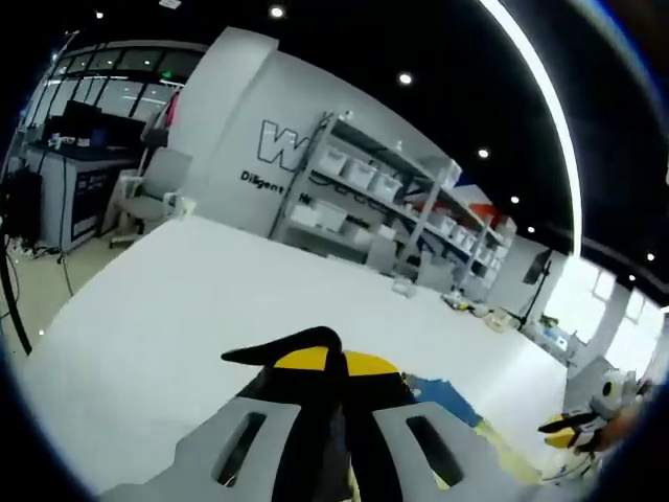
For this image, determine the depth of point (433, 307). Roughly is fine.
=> The depth of point (433, 307) is 41 inches.
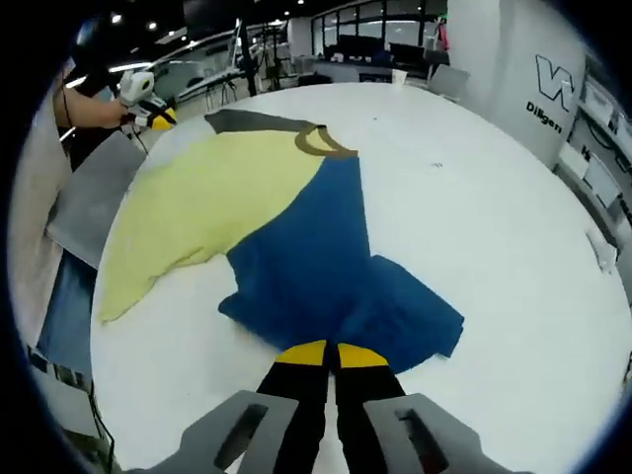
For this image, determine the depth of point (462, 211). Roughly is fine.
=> The depth of point (462, 211) is 9 inches.
